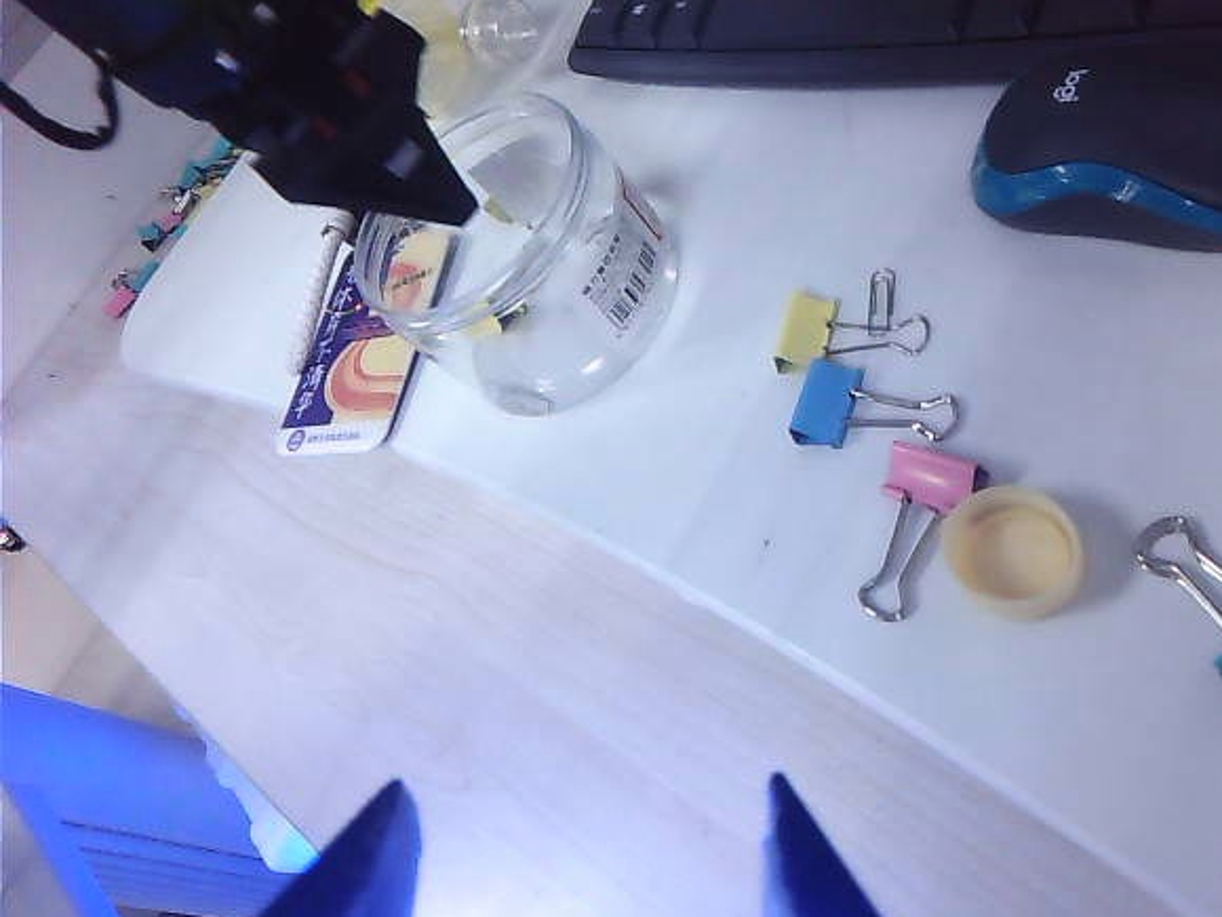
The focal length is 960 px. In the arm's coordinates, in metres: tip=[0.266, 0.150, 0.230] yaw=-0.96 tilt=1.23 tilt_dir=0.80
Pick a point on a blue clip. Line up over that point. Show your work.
Blue clip: at (831, 388)
Where the gripper would land: below the picture
Error right in the picture ≈ -0.017 m
Error up in the picture ≈ 0.155 m
Picture right, in the arm's axes = (cos(yaw), sin(yaw)) = (cos(-0.96), sin(-0.96)) = (0.574, -0.819)
Picture up, in the arm's axes = (-sin(yaw), cos(yaw)) = (0.819, 0.574)
Move = error right × picture right + error up × picture up = -0.017 × (0.574, -0.819) + 0.155 × (0.819, 0.574) = (0.117, 0.103) m
Goal = tip + move = (0.266, 0.150) + (0.117, 0.103) = (0.383, 0.253) m
Length of the move = √(0.117² + 0.103²) = 0.156 m
Lined up to begin with (within 0.02 m)? 0.156 ≥ 0.02, so no
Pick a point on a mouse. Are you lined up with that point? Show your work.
Mouse: at (1191, 146)
Where the gripper would land: below the picture
Error right in the picture ≈ 0.092 m
Error up in the picture ≈ 0.179 m
Picture right, in the arm's axes = (cos(yaw), sin(yaw)) = (cos(-0.96), sin(-0.96)) = (0.574, -0.819)
Picture up, in the arm's axes = (-sin(yaw), cos(yaw)) = (0.819, 0.574)
Move = error right × picture right + error up × picture up = 0.092 × (0.574, -0.819) + 0.179 × (0.819, 0.574) = (0.199, 0.027) m
Goal = tip + move = (0.266, 0.150) + (0.199, 0.027) = (0.465, 0.177) m
Length of the move = √(0.199² + 0.027²) = 0.201 m
Lined up (within 0.02 m)? 0.201 ≥ 0.02, so no
